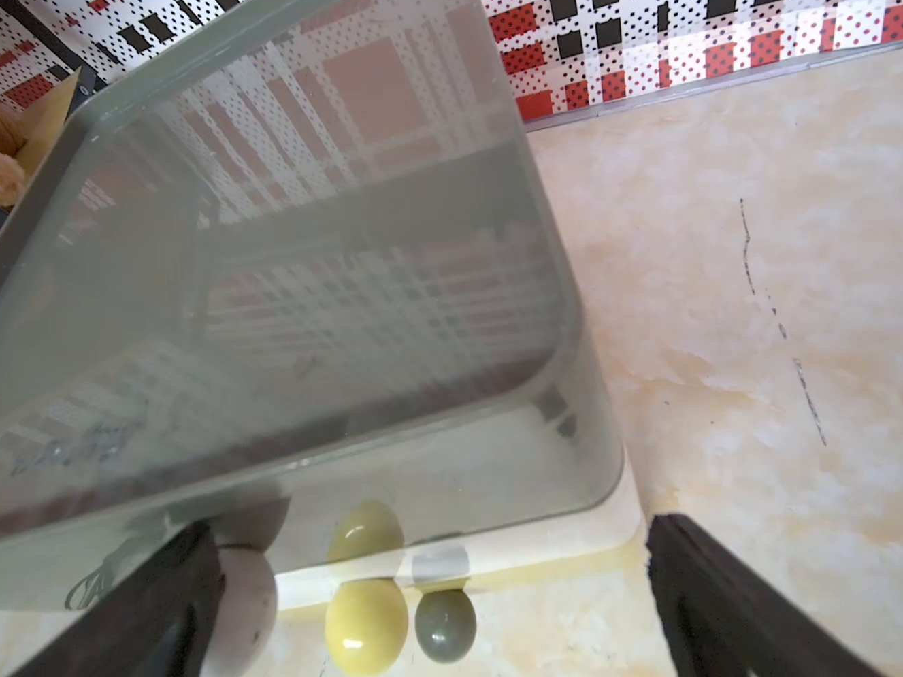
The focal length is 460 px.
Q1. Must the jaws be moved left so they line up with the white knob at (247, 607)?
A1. Yes.

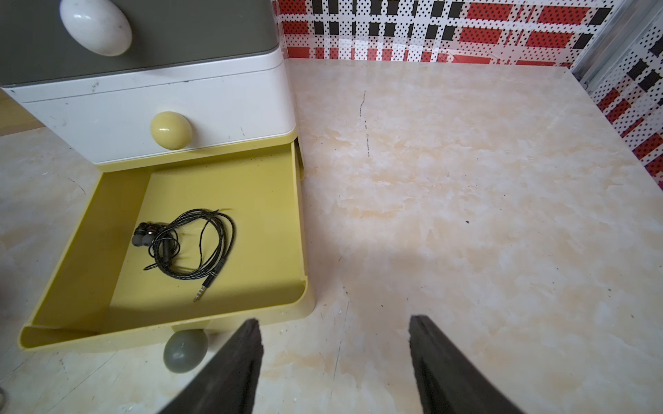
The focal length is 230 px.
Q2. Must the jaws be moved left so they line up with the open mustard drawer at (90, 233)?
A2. Yes.

